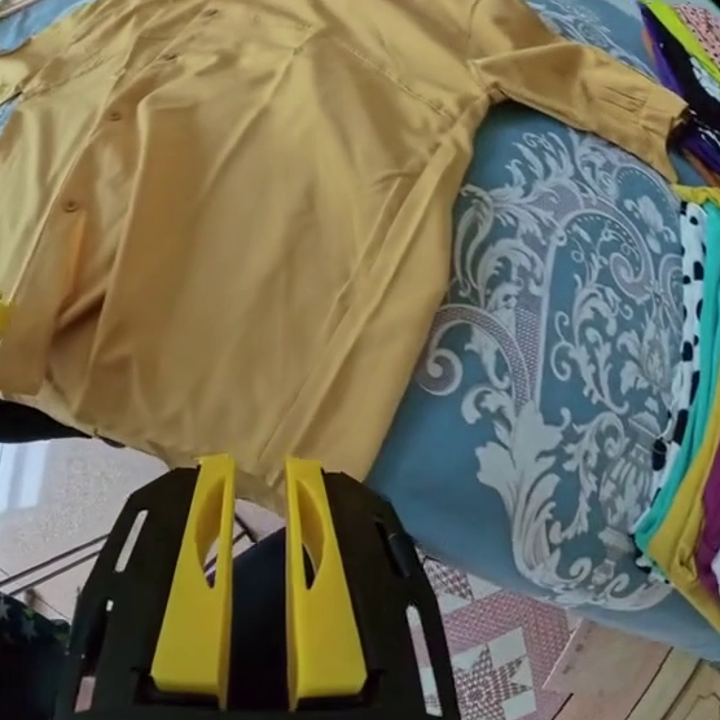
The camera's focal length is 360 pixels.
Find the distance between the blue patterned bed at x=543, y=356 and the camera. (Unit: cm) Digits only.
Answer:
26.1
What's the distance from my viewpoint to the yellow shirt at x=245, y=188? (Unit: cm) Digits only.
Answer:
28.4
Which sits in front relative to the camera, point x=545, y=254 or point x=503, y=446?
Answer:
point x=503, y=446
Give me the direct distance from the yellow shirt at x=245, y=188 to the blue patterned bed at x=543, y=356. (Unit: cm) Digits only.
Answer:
26.0
